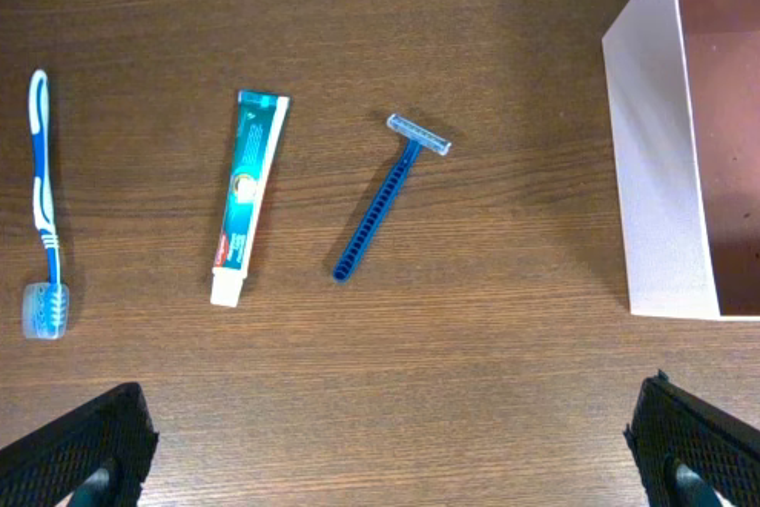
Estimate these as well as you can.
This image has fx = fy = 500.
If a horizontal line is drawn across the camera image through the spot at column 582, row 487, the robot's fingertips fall above it.
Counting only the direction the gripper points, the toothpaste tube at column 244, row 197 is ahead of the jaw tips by 22.6cm.
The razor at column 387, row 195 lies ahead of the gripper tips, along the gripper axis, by 23.3cm.
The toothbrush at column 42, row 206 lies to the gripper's left.
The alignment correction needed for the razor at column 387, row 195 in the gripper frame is 0.4cm to the left and 5.1cm down.
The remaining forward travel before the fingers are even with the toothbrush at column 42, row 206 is 23.5cm.
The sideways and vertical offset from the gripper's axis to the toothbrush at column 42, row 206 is 23.7cm to the left and 5.9cm down.
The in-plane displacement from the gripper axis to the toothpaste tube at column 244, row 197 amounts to 9.6cm to the left and 4.9cm down.
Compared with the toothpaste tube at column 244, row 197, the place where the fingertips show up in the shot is lower.
